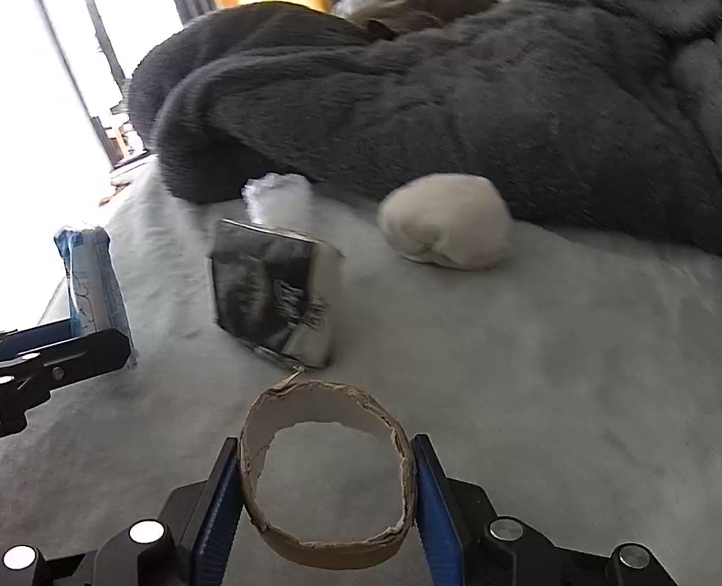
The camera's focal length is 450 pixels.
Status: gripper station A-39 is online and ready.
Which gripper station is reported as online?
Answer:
The station reported as online is A-39.
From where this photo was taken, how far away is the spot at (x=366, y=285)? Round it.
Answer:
approximately 9 inches
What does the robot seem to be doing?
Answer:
It seems to be gripping a cardboard ring above a bed or similar soft surface.
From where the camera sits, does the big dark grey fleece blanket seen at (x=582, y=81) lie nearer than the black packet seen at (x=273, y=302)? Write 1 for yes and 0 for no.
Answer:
0
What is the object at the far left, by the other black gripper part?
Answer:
It is a slim blue and white packet.
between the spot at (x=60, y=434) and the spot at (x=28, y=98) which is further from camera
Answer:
the spot at (x=28, y=98)
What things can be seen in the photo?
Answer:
Cardboard ring, dark packet, white crumpled item, pale rounded bundle, blue and white packet, grey blanket, gripper parts
